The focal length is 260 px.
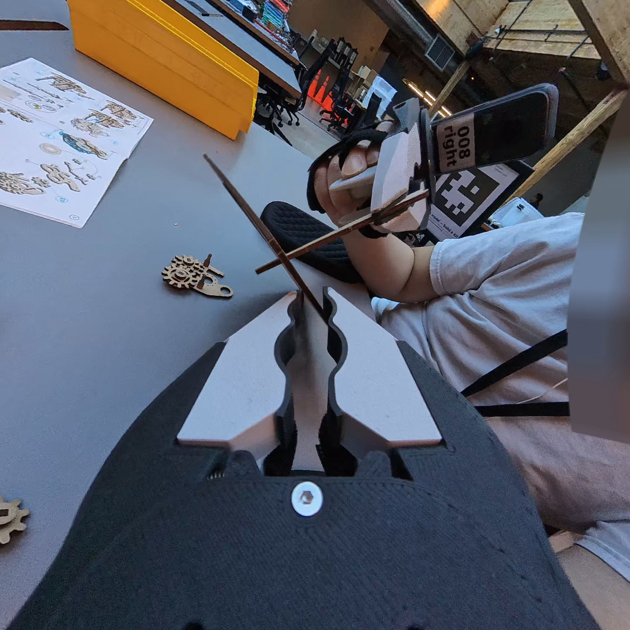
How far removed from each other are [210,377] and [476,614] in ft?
0.244

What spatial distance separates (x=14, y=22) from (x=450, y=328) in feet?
2.553

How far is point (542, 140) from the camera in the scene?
194 millimetres

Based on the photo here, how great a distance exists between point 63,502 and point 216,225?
294mm

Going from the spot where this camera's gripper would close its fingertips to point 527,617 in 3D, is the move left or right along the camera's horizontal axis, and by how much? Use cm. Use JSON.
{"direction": "right", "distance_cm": 3.1}

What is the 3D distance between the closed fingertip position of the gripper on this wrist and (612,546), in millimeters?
350

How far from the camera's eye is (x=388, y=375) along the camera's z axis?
0.081m

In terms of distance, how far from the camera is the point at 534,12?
470.9cm

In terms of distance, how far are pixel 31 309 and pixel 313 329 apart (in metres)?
0.231

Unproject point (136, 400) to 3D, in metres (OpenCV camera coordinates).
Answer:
(-0.118, 0.056, 0.174)

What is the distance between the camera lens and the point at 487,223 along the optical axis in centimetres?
335.6

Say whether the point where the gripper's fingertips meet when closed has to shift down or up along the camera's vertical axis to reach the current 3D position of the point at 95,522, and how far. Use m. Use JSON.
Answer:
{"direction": "down", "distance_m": 0.054}

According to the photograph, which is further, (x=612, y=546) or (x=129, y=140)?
(x=129, y=140)

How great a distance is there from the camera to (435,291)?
1.413ft

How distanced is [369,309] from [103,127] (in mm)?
426

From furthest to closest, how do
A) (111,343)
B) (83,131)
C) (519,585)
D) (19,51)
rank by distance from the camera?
(19,51) → (83,131) → (111,343) → (519,585)

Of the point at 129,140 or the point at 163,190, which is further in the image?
the point at 129,140

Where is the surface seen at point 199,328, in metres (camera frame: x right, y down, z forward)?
(-0.102, 0.012, 0.232)

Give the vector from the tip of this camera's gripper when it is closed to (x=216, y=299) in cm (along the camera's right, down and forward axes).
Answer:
(-9.8, -0.2, 11.1)

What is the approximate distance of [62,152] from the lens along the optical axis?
27.1cm

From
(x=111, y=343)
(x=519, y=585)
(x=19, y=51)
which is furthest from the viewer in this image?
(x=19, y=51)

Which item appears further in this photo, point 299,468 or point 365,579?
point 299,468

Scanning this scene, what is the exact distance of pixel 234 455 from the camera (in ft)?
0.199

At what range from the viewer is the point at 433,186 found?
0.239 metres

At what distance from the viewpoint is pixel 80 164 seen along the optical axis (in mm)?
274

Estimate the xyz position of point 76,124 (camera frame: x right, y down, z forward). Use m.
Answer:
(-0.281, -0.224, 0.311)

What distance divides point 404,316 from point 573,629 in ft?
1.465
